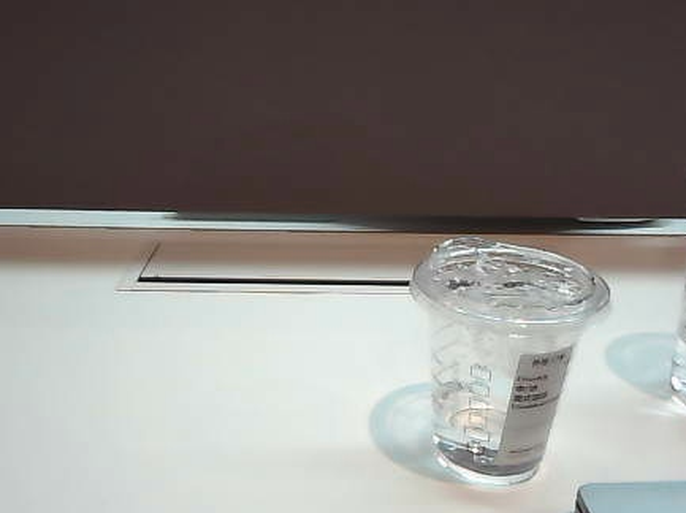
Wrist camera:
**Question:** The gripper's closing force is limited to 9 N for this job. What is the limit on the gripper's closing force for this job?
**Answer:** The closing force is limited to 9 N.

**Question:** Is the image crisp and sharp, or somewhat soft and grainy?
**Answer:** Somewhat soft and grainy

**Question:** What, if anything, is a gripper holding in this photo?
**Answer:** Nothing; no gripper is visible

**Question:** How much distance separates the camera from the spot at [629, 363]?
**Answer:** Estimated at 50.3 centimeters.

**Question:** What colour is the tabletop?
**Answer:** White or off-white

